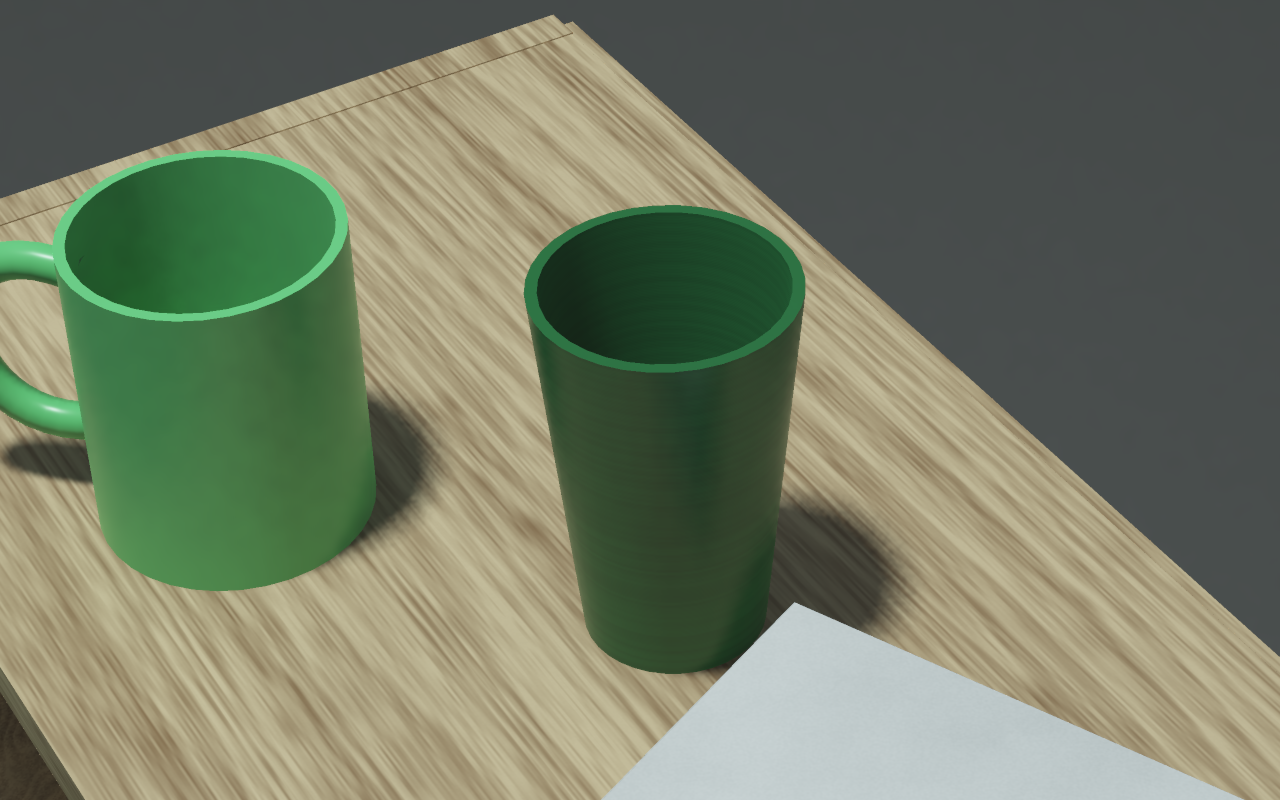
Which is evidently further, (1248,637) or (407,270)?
(407,270)

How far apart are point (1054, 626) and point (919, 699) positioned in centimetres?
11.2

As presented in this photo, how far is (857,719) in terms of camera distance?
69.1 centimetres

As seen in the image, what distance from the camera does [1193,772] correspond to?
75.8cm

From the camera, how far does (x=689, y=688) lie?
2.576 feet

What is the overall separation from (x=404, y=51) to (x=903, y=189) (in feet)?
1.914

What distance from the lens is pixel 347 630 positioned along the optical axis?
31.71 inches

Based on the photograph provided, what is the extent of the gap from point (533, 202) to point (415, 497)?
0.136m

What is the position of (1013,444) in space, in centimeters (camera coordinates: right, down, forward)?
(9.9, 1.2, 85.4)

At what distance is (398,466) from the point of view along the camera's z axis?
855mm

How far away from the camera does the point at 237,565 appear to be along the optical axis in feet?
2.668

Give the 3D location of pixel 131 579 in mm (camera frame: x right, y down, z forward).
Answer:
(-129, 46, 823)

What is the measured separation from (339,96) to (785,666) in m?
0.351

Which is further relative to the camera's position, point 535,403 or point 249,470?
point 535,403

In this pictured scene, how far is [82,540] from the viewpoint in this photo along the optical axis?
32.90 inches

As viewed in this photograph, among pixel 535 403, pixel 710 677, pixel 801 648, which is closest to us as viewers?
pixel 801 648

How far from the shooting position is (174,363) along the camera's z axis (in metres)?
0.774

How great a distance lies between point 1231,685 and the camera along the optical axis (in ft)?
2.560

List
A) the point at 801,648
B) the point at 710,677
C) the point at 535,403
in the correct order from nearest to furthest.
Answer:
1. the point at 801,648
2. the point at 710,677
3. the point at 535,403

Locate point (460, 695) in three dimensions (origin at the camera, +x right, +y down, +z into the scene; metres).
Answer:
(-0.044, 0.072, 0.786)

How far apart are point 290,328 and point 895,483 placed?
0.554 ft

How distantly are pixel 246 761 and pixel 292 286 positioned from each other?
0.114 m

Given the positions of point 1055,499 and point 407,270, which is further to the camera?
point 407,270
